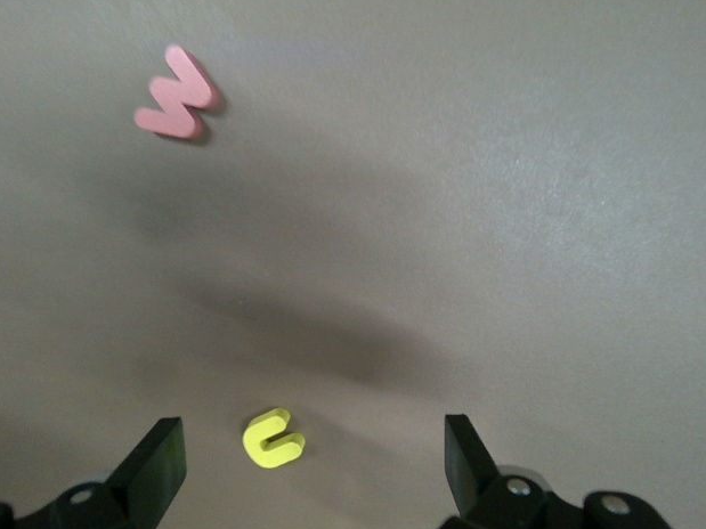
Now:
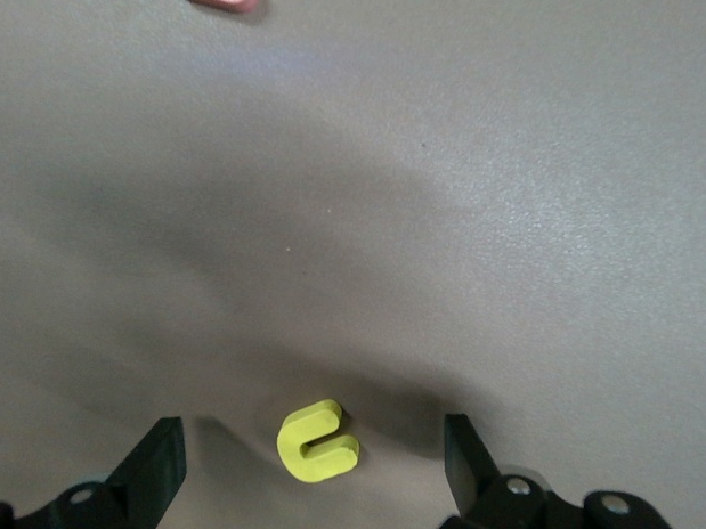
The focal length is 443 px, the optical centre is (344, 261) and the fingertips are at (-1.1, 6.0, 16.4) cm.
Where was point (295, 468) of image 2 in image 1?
[258, 457]
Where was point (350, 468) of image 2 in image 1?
[297, 456]
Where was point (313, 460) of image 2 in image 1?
[271, 451]
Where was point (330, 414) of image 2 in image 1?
[279, 419]
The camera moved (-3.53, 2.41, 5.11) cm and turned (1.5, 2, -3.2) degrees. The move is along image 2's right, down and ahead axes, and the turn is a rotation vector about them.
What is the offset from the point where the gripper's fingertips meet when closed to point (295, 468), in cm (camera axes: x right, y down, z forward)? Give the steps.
Match in image 1: (258, 457)
Lens distortion: small
Without the rotation = (258, 457) rotated by (-1.5, -2, 3.2) degrees = (229, 467)
Parallax in x = 229 − 295 = -66 px
Pixels from centre = 229 − 344 = -115 px
Depth = (focal length × move right − pixels from centre × move ahead) ÷ parallax = (443 × (-3.53) − (-115) × 5.11) ÷ (-66) = (-1563.79 − (-587.65)) ÷ (-66) = -976.14 ÷ (-66) = 14.8 cm
Right of the camera = (x − centre x) × depth ÷ focal length = (295 − 344) × 14.8 ÷ 443 = -1.6 cm
Down from the camera = (y − centre y) × depth ÷ focal length = (468 − 261) × 14.8 ÷ 443 = 6.9 cm
From the fingertips = (right, down, depth) − fingertips = (-1.6, 6.9, 14.8) − (-1.1, 6.0, 16.4) = (-0.5, 0.9, -1.6) cm
Between the fingers? yes
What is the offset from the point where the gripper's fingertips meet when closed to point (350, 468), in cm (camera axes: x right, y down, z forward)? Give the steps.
Match in image 1: (297, 456)
Lens distortion: small
Without the rotation = (297, 456) rotated by (-1.5, -2, 3.2) degrees = (269, 468)
Parallax in x = 269 − 350 = -81 px
Pixels from centre = 269 − 344 = -75 px
Depth = (focal length × move right − pixels from centre × move ahead) ÷ parallax = (443 × (-3.53) − (-75) × 5.11) ÷ (-81) = (-1563.79 − (-383.25)) ÷ (-81) = -1180.54 ÷ (-81) = 14.6 cm
Right of the camera = (x − centre x) × depth ÷ focal length = (350 − 344) × 14.6 ÷ 443 = 0.2 cm
Down from the camera = (y − centre y) × depth ÷ focal length = (468 − 261) × 14.6 ÷ 443 = 6.8 cm
From the fingertips = (right, down, depth) − fingertips = (0.2, 6.8, 14.6) − (-1.1, 6.0, 16.4) = (1.3, 0.8, -1.8) cm
Between the fingers? yes
